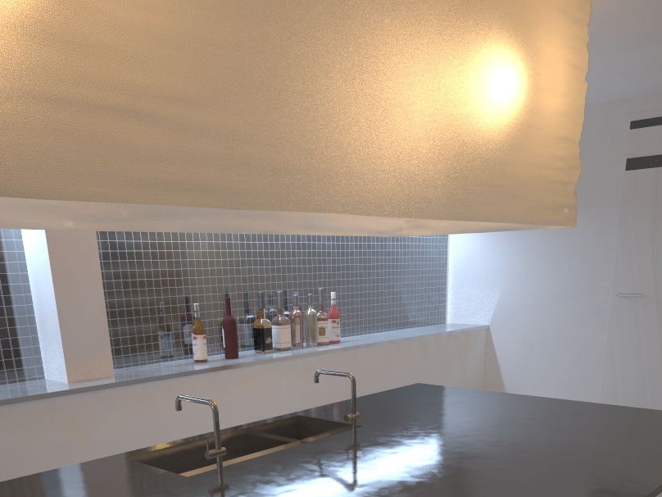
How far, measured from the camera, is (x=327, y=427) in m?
1.43

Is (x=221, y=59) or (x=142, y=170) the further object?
(x=221, y=59)

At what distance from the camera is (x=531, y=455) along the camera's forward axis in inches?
43.5

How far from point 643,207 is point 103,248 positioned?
6.23 ft

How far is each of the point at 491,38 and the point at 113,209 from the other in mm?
648

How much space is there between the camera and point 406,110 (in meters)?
1.06

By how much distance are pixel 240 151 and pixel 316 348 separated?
1549mm

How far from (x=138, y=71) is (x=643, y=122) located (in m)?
2.35

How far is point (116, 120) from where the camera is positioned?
0.72 meters

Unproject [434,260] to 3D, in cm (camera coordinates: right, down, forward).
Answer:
(46, 6, 313)

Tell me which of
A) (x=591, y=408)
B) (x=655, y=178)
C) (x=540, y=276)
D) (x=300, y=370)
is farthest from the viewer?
(x=540, y=276)

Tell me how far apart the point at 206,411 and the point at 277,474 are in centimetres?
93

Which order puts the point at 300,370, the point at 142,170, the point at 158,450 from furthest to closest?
the point at 300,370 → the point at 158,450 → the point at 142,170

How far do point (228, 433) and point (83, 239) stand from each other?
0.71 m

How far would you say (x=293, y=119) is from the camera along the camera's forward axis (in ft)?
2.92

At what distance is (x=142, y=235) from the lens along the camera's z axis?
6.74ft

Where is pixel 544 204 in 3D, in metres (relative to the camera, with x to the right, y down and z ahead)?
(0.40, -0.07, 1.38)

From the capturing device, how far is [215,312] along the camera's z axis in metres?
2.23

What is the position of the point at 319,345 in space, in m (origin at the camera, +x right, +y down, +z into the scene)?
(-0.04, 0.33, 2.42)

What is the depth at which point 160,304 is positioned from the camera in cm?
208

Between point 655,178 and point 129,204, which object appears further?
point 655,178

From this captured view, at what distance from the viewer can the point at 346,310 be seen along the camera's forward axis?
2690 mm

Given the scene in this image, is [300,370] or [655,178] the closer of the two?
[300,370]
